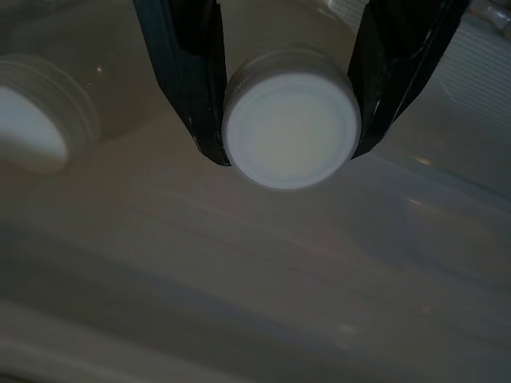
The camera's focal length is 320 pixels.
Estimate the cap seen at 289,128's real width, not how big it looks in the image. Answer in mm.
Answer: 33mm
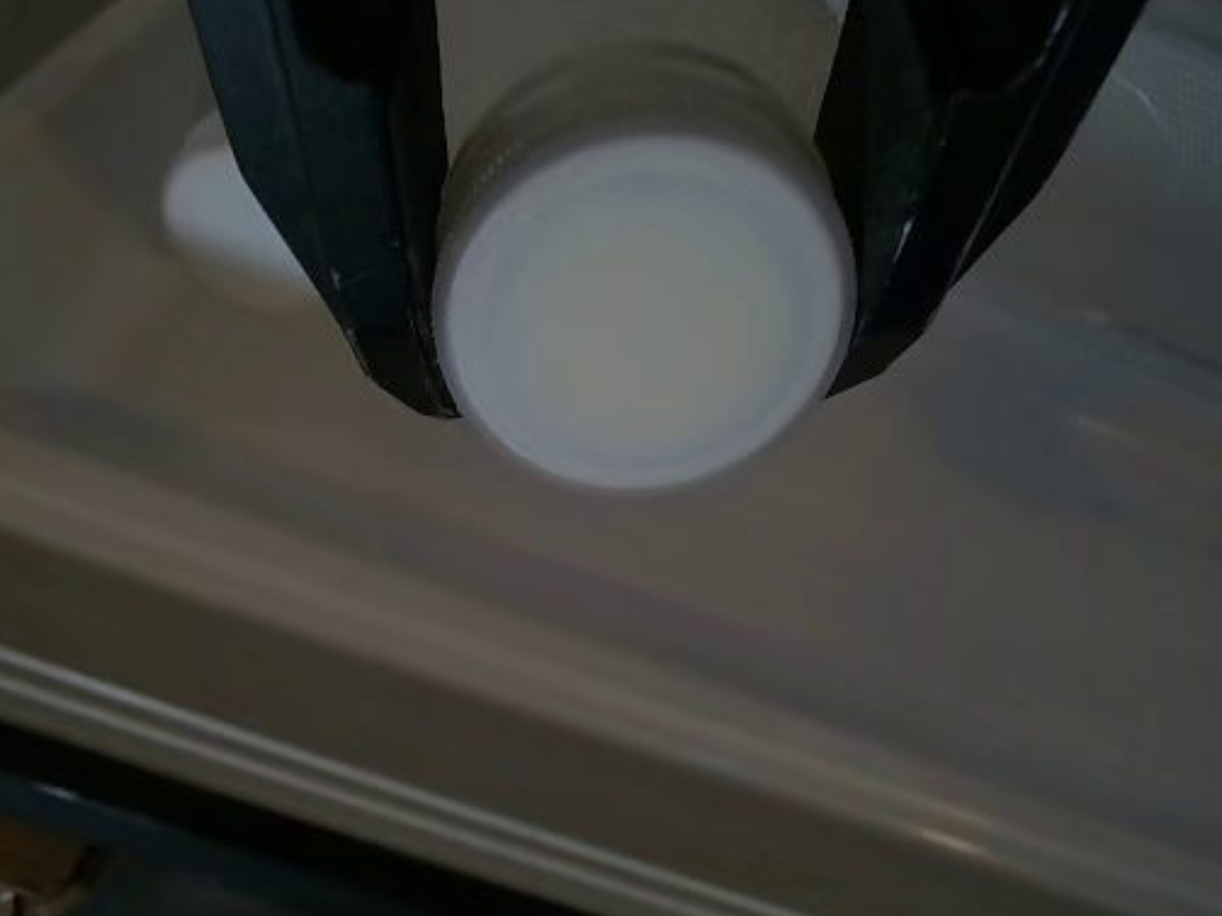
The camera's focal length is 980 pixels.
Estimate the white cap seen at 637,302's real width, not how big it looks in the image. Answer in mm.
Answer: 33mm
